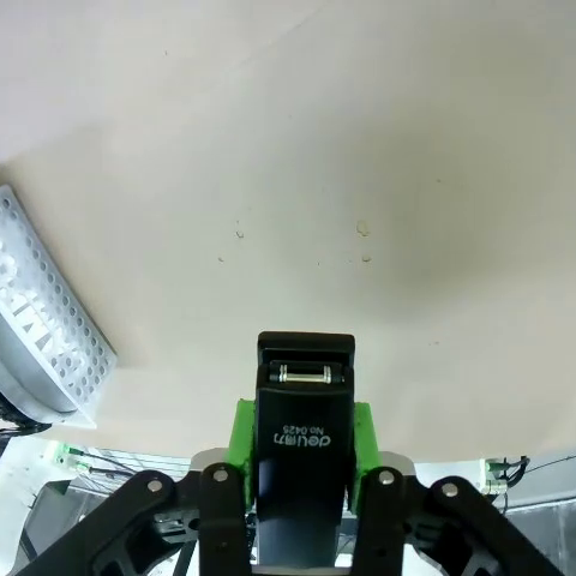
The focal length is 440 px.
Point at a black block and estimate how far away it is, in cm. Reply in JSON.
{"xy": [305, 390], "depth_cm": 11.7}
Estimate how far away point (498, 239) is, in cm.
23.6
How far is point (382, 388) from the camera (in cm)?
33.8
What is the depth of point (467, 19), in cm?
16.4
